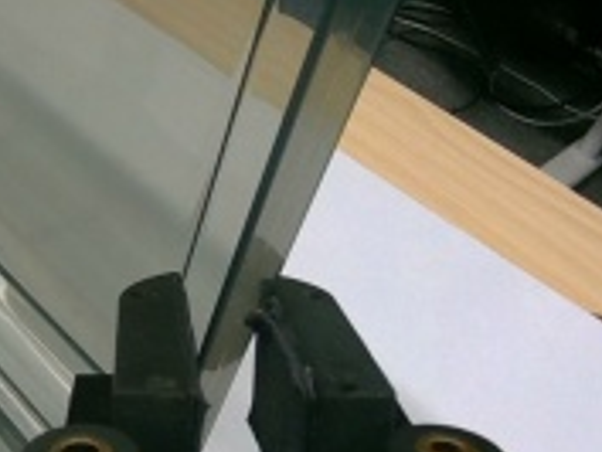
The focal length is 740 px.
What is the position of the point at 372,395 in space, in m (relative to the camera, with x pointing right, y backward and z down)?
(0.007, -0.075, 0.017)

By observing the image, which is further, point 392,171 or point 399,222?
point 392,171

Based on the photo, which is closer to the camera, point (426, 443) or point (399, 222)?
point (426, 443)

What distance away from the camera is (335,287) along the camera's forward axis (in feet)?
0.778

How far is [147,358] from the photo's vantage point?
0.266ft

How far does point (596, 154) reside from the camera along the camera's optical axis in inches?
60.92

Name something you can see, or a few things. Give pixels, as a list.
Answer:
- lid (32, 93)

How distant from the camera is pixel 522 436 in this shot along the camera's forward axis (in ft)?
0.703

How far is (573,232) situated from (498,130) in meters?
1.280

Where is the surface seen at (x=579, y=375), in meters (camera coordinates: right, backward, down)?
(0.082, -0.237, 0.045)

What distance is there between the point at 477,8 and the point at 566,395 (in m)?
1.653

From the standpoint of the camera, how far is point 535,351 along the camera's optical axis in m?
0.240

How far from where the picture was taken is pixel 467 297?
0.819 ft

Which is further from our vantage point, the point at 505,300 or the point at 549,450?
the point at 505,300

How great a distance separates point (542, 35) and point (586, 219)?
1.593 m

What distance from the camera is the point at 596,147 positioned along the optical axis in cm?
154.7

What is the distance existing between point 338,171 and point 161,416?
21.2cm

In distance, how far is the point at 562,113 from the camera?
5.501 ft
